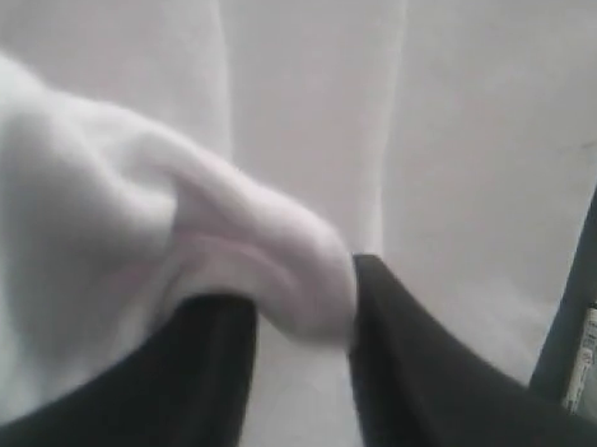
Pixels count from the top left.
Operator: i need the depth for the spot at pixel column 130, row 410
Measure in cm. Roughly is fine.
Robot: 7 centimeters.
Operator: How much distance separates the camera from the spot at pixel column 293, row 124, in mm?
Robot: 159 millimeters.
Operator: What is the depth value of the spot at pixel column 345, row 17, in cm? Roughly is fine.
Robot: 16 centimeters.
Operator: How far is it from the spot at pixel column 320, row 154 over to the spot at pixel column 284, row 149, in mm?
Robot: 11 millimeters.
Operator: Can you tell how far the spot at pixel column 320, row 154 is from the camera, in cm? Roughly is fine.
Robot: 17 centimeters.
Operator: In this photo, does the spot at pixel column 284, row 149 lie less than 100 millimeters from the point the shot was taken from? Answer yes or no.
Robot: No.
